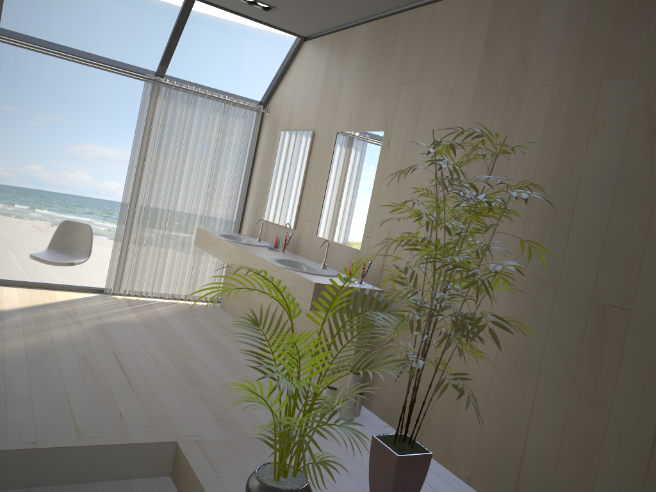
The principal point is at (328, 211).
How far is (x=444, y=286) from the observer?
2.63 metres

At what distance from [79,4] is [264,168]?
1114 cm

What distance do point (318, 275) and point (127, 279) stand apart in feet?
7.82

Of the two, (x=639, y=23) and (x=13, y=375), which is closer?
(x=639, y=23)

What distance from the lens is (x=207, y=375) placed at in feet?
12.3

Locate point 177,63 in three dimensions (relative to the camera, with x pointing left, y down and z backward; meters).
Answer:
(4.00, -3.97, -15.11)

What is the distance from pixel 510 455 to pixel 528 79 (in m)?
1.90

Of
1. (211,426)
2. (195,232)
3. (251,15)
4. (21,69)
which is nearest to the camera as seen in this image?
(211,426)

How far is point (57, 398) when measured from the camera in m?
2.95

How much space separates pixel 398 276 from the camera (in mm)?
2692

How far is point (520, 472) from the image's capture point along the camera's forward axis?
2.66 metres

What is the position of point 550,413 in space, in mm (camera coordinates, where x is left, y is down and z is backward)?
(-1011, 915, -2575)

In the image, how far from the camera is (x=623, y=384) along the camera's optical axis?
2.32 metres

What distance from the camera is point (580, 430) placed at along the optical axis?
96.1 inches

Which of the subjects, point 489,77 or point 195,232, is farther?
point 195,232

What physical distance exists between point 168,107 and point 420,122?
269cm

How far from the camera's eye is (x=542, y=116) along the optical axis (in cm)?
288

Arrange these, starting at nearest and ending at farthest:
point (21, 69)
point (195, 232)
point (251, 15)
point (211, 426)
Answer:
1. point (211, 426)
2. point (251, 15)
3. point (195, 232)
4. point (21, 69)

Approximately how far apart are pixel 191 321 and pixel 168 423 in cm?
212

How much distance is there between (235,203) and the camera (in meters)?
5.79

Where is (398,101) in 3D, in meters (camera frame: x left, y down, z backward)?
(-0.49, -0.77, -3.95)

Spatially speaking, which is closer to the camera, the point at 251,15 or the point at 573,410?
the point at 573,410

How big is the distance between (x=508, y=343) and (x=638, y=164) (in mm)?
1045
